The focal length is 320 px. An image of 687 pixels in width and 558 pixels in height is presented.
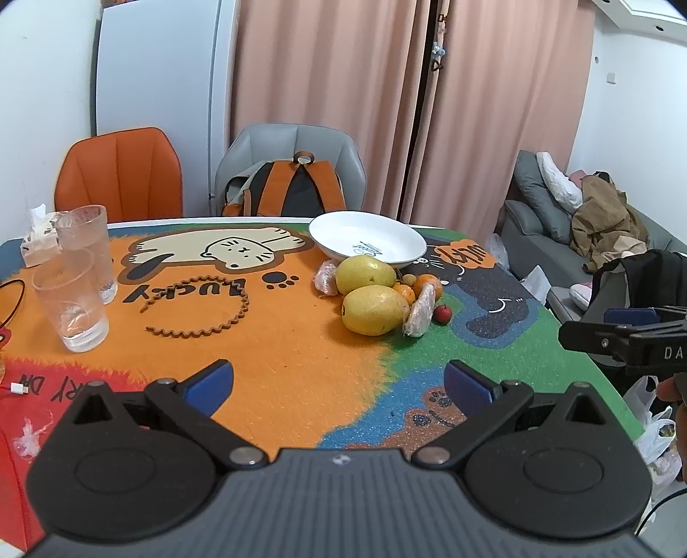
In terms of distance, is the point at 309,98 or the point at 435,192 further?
the point at 435,192

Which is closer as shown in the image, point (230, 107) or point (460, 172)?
point (230, 107)

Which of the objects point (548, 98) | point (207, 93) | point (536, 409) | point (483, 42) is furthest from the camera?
point (548, 98)

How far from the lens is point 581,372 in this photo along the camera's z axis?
0.36 meters

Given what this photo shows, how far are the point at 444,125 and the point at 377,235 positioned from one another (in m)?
1.40

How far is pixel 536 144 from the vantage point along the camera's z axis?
6.181 ft

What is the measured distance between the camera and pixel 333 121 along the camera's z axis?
1.53 metres

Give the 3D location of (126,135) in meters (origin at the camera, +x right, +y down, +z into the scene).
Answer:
(-0.776, -0.545, 0.871)

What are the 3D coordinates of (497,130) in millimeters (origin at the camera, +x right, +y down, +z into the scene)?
(1031, -1014, 1721)

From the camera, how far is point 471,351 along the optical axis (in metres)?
0.39

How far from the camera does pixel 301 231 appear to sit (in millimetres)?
621

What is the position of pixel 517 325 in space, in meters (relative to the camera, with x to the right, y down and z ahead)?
(0.281, 0.062, 0.449)

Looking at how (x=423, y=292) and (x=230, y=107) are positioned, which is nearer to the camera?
(x=423, y=292)

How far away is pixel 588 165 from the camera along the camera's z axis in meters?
1.98

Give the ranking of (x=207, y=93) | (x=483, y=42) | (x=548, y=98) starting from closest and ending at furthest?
(x=207, y=93) < (x=483, y=42) < (x=548, y=98)

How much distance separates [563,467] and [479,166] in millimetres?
2154

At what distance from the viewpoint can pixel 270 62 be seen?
1290mm

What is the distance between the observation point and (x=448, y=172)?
1.80m

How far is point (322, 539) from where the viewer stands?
38 mm

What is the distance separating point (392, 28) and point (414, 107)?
48.7 centimetres

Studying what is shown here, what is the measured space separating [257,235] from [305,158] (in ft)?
1.44

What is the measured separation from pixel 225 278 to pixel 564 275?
1.84 meters

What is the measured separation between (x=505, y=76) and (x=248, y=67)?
5.049 ft
